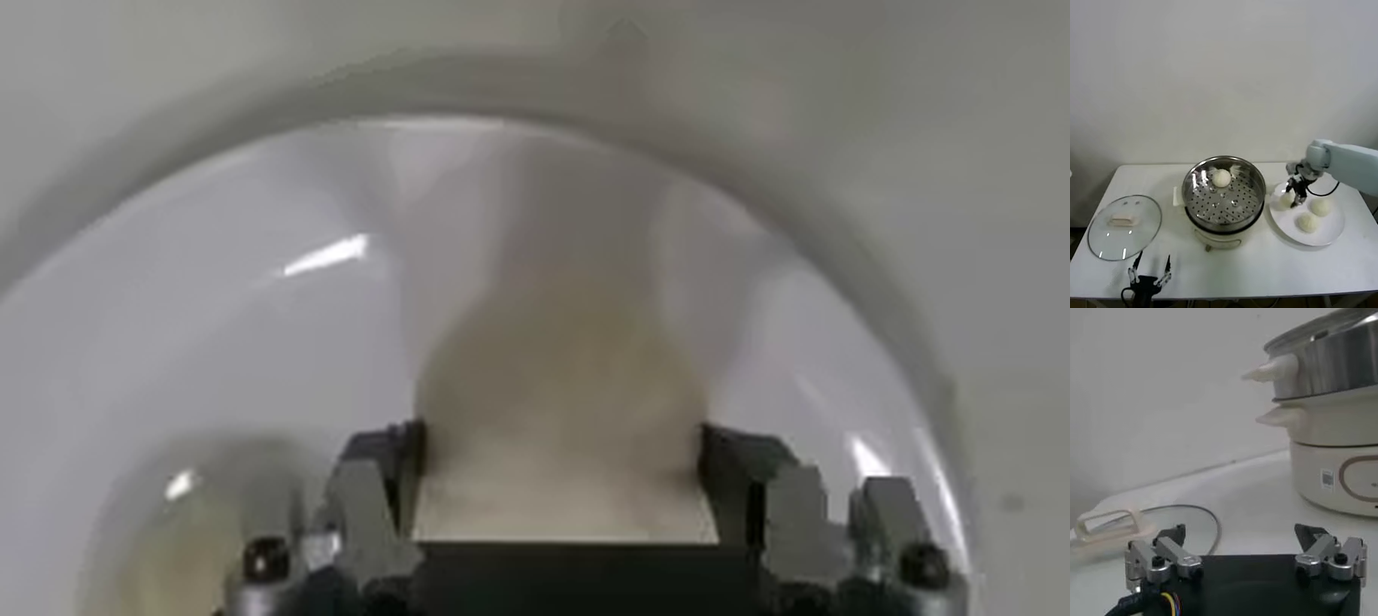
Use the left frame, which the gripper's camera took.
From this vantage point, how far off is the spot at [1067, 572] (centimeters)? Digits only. 34.4
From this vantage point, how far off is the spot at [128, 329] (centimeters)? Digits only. 28.1
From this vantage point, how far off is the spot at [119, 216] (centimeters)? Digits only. 26.9
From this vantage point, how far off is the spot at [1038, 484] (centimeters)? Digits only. 34.1
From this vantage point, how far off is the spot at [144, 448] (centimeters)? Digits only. 29.2
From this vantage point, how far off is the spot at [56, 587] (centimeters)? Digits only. 29.1
